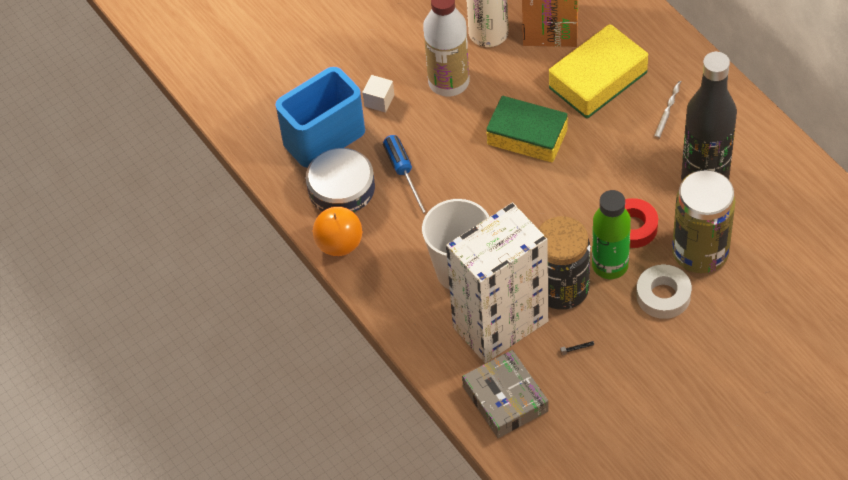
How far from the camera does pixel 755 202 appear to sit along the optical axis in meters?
2.545

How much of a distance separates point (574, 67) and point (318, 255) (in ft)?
1.357

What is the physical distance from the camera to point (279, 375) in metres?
3.306

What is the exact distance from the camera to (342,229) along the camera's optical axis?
8.180 feet

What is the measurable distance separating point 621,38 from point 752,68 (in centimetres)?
39.8

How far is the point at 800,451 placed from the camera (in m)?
2.349

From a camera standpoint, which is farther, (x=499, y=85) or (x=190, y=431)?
(x=190, y=431)

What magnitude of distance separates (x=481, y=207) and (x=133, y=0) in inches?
25.32

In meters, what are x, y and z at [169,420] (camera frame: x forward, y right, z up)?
(3.271, -0.406, -0.288)

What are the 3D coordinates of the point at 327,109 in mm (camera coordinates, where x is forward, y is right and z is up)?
(2649, -125, 169)

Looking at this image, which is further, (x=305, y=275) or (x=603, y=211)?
(x=305, y=275)

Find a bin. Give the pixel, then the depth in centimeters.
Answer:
(320, 115), 255.9 centimeters

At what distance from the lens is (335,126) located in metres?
2.583

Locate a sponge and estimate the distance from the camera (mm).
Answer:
[527,128], 2587 mm

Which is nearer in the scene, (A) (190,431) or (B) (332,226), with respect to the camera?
(B) (332,226)

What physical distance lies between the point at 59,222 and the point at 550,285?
4.343 ft

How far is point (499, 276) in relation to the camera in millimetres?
2308

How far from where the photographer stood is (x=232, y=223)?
11.413 feet

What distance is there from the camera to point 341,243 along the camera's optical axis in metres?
2.496
